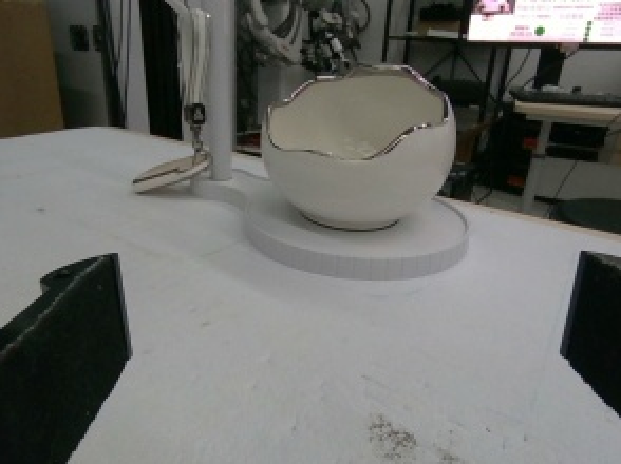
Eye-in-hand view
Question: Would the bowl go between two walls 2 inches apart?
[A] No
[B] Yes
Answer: A

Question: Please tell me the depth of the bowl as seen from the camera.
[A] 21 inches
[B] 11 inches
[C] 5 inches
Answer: B

